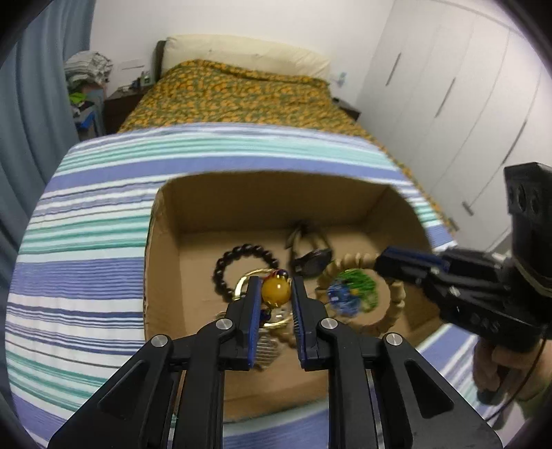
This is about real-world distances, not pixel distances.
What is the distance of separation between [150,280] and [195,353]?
9.4 centimetres

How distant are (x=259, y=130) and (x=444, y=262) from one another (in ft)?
1.51

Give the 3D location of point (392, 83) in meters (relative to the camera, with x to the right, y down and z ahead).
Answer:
(1.333, -1.649, 1.717)

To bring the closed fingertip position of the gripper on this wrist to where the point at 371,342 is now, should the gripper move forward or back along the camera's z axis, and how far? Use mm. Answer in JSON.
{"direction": "back", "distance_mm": 60}

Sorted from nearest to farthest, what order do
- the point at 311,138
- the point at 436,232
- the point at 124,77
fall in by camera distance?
the point at 436,232 → the point at 311,138 → the point at 124,77

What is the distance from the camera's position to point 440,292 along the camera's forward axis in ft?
0.31

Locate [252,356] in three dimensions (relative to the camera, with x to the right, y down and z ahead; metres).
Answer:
(-0.008, 0.047, 0.068)

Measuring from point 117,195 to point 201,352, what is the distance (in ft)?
1.02

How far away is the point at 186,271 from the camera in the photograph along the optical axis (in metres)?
0.22

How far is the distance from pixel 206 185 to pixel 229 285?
10.6 centimetres

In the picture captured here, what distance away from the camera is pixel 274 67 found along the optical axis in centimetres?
162.1

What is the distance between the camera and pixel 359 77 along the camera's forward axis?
2.05m

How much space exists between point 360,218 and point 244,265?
0.633ft

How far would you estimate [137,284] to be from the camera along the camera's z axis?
19.5 centimetres

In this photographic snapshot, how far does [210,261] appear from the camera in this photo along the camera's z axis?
23.2 cm

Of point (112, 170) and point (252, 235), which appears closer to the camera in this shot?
point (252, 235)

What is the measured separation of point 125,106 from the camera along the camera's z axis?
136.5cm

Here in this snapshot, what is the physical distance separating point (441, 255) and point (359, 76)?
286.7 cm

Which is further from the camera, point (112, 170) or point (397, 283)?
point (112, 170)

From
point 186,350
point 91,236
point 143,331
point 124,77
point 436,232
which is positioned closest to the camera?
point 186,350

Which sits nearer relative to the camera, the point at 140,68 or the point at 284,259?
the point at 284,259

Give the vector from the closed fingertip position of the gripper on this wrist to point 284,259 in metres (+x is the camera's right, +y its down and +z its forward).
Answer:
(0.012, 0.003, 0.127)

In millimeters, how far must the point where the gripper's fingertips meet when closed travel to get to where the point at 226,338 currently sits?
61

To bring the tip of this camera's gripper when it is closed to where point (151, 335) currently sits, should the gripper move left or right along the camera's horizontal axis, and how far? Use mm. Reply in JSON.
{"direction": "left", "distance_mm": 79}

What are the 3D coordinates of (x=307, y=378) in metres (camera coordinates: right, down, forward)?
(0.033, 0.150, 0.173)

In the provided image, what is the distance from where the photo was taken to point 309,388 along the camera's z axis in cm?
16.7

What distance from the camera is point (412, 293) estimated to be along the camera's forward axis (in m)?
0.24
